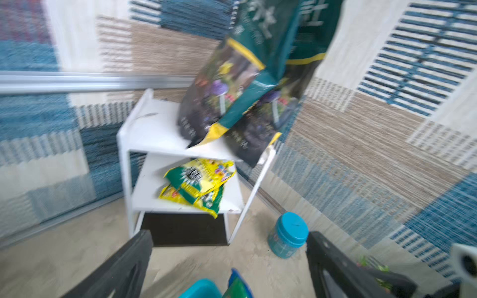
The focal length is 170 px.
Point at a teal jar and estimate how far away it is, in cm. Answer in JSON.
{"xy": [287, 235], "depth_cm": 50.8}
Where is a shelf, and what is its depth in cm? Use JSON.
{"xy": [154, 129], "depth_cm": 33.7}
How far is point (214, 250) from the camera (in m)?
0.53
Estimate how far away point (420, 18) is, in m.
0.37
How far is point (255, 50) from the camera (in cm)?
24.5
